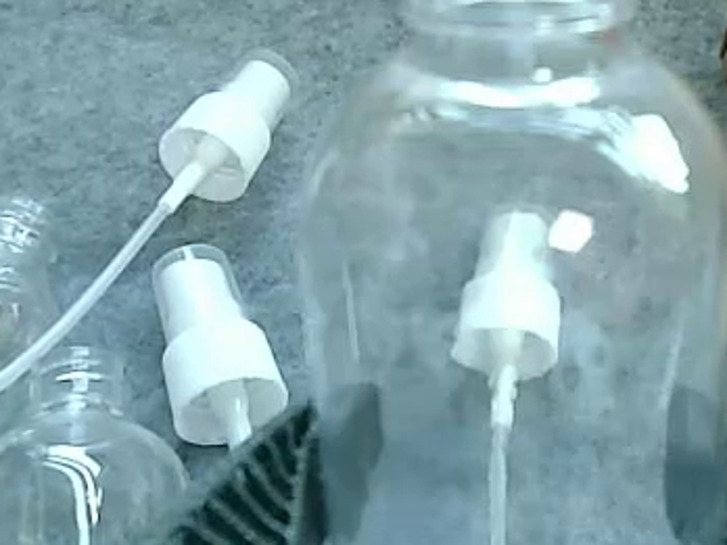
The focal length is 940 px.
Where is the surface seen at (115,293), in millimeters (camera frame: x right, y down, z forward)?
(-57, 5, 231)

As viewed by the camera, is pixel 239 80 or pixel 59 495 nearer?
pixel 59 495

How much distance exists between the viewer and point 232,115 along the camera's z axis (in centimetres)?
23.3

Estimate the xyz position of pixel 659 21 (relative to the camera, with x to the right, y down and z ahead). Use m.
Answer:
(0.089, -0.076, 0.274)

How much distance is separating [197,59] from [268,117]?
47mm

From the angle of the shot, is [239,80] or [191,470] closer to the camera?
[191,470]

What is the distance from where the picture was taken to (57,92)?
27.2 centimetres

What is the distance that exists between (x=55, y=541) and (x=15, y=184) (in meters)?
0.100

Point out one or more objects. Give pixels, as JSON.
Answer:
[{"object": "bottle", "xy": [521, 147]}]

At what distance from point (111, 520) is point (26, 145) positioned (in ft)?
0.374

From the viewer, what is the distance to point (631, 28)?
0.898ft

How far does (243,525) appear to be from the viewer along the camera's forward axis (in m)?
0.128

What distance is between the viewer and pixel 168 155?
0.235m

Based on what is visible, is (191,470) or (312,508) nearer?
(312,508)

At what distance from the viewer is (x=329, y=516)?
142mm

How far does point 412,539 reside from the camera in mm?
135

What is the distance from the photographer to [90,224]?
0.243 metres

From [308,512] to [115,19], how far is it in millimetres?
200
